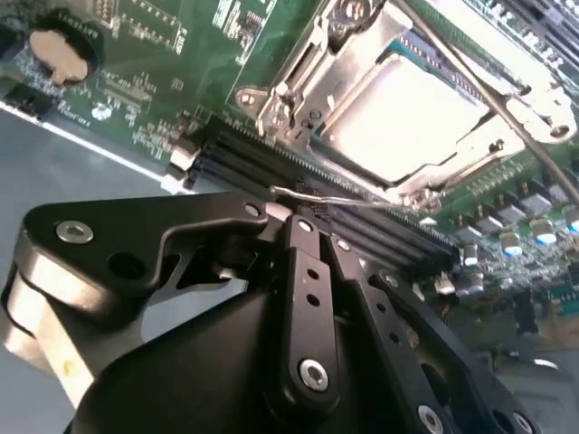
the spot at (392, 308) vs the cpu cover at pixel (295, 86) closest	spot at (392, 308)
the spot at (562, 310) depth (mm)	199
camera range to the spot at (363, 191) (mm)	164
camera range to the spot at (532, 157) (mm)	131
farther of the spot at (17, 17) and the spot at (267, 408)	spot at (17, 17)
